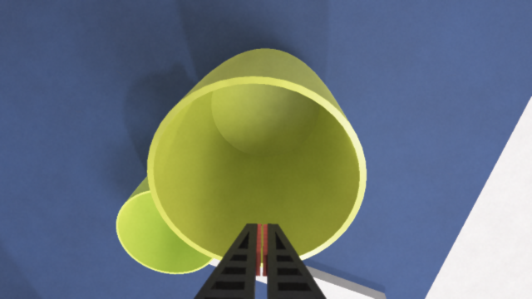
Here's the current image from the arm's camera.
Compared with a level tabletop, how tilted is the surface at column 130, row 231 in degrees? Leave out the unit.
89
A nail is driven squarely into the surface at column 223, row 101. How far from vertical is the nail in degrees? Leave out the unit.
0
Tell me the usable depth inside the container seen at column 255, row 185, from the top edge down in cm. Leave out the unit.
13.9
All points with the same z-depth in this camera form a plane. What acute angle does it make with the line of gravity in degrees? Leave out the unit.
65
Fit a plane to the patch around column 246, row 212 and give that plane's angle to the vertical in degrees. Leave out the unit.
1
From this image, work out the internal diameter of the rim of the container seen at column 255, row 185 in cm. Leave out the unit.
11.3
